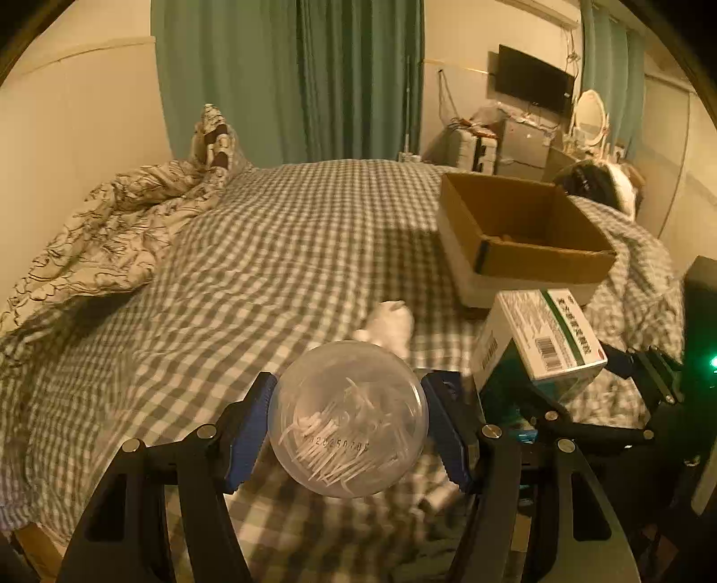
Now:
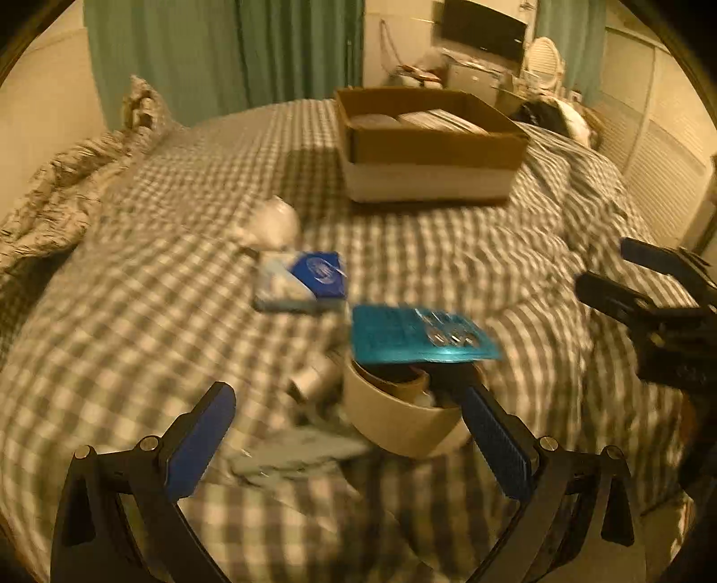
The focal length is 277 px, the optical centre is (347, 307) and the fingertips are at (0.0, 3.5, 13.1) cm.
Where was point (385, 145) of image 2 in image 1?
[509, 260]
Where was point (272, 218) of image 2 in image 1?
[394, 324]
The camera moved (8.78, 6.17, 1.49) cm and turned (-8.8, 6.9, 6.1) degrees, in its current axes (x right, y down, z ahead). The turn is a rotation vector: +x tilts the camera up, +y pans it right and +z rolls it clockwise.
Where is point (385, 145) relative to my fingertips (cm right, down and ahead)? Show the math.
Same point in image 1: (509, 260)
Lens distortion: too large to triangulate
Depth ≈ 23.2 cm
Right of the camera ≈ 3.6 cm
Down from the camera ≈ -15.6 cm
Offset = (right, down, depth) - fingertips = (3.6, -15.6, 23.2) - (0.0, 3.5, 13.1) = (3.6, -19.1, 10.1) cm
Between the fingers? no
